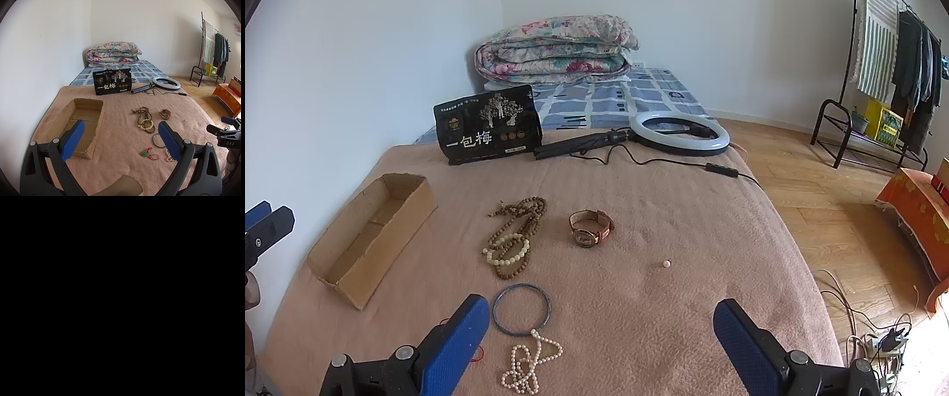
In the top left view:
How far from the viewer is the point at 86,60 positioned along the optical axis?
1.236 meters

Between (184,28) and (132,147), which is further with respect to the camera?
(184,28)

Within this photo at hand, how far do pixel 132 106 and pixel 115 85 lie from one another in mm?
177

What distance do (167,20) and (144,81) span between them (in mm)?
1589

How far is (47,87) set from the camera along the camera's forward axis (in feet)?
1.506

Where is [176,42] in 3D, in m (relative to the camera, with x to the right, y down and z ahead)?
(1.174, -1.137, 1.435)

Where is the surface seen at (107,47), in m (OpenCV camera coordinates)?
(-0.160, -0.624, 1.049)

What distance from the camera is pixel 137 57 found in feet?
3.853

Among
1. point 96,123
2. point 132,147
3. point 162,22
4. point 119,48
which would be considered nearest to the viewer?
point 132,147

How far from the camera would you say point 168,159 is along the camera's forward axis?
0.241m

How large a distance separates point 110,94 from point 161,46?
5.219ft

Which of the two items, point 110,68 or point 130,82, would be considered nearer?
point 130,82

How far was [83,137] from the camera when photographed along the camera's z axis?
1.053 ft

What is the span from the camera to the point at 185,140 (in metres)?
0.067

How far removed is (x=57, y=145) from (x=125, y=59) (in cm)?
125.5

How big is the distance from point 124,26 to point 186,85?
1570mm

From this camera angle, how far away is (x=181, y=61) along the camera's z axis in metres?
1.666

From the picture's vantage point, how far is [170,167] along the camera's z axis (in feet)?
0.704

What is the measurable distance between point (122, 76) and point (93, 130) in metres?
0.358

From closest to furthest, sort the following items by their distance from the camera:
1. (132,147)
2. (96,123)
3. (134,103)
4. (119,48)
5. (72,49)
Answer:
(132,147) → (96,123) → (134,103) → (72,49) → (119,48)

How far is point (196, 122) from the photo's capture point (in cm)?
36.0

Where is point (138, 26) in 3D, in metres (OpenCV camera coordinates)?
(0.312, -1.256, 1.290)

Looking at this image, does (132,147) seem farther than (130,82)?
No
